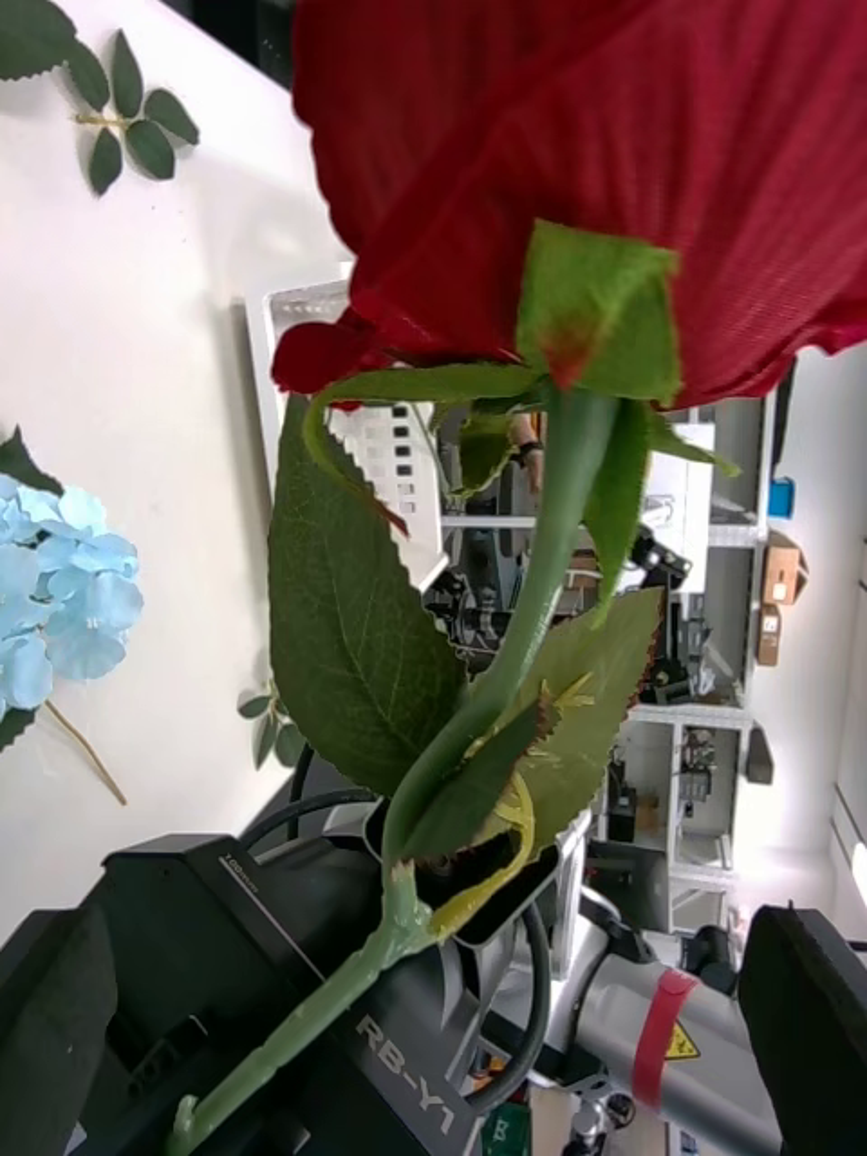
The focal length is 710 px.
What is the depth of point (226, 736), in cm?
67.6
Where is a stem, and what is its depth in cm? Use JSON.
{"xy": [100, 768], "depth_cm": 51.7}
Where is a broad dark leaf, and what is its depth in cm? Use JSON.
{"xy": [107, 158], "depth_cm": 49.9}
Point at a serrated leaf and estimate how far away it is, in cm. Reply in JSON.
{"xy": [167, 111], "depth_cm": 55.5}
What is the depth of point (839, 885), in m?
5.520
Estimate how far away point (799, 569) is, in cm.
524.7
